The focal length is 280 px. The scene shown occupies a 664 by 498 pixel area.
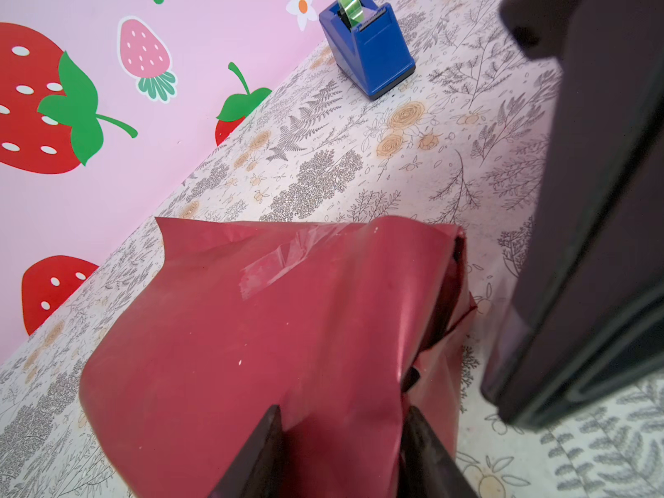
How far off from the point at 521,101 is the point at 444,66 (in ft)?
0.369

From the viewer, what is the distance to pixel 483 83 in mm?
260

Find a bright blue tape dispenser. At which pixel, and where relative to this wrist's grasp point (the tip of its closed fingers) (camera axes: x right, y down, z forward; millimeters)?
[367,51], offset (36, -253, 216)

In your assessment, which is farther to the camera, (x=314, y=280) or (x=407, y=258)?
(x=314, y=280)

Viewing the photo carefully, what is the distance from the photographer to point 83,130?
1.464 ft

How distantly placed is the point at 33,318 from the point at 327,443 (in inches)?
25.86

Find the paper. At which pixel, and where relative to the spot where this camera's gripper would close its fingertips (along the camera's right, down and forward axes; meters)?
(239, 344), offset (-0.044, -0.015, 0.032)

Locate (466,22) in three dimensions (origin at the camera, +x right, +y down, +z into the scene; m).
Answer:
(0.160, -0.249, 0.332)

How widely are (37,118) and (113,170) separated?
97mm

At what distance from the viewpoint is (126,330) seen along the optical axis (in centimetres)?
17.0

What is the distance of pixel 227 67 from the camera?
20.25 inches

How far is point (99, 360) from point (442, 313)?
19.3cm

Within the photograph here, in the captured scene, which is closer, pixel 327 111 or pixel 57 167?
pixel 327 111

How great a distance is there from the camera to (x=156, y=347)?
0.149m

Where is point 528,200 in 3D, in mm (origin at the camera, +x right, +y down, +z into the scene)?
(129, -29, 177)

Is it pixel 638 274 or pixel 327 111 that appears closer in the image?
pixel 638 274

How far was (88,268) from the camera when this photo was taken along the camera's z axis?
1.677 ft

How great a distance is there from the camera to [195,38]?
479 millimetres

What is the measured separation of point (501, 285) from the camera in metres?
0.157
